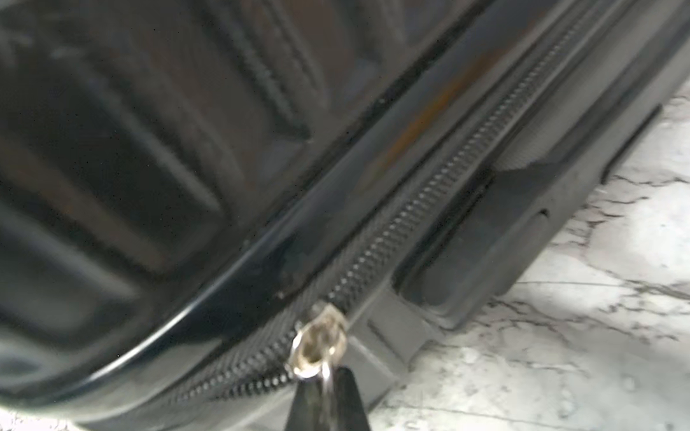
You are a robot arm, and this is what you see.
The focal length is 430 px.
the depth at the spot at pixel column 577, row 430?
roughly 168 mm
the depth at the spot at pixel column 634, row 213?
roughly 194 mm
the depth at the spot at pixel column 556, row 329?
roughly 185 mm
the depth at the spot at pixel column 643, row 170?
roughly 201 mm
the depth at the spot at pixel column 613, row 299?
roughly 183 mm
